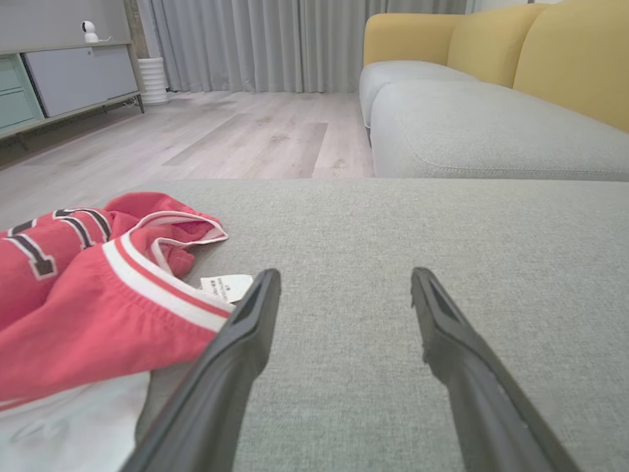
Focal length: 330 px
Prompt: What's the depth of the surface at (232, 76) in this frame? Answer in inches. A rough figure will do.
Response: 139 inches.

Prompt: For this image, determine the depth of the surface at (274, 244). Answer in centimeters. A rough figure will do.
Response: 27 centimeters.

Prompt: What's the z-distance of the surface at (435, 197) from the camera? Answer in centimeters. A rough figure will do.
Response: 34 centimeters.

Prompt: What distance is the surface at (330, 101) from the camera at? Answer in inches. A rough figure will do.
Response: 120 inches.

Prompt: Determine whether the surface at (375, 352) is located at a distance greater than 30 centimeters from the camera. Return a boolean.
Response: False

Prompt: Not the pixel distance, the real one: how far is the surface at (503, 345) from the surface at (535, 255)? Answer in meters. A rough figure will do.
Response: 0.10 meters.

